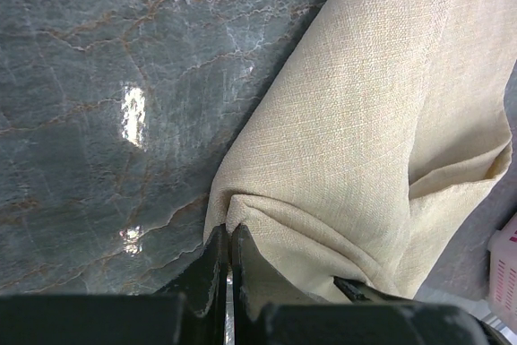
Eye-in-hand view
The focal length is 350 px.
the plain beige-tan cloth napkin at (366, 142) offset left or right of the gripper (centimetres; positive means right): +6
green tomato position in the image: not in view
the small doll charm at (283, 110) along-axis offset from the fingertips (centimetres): no small doll charm visible
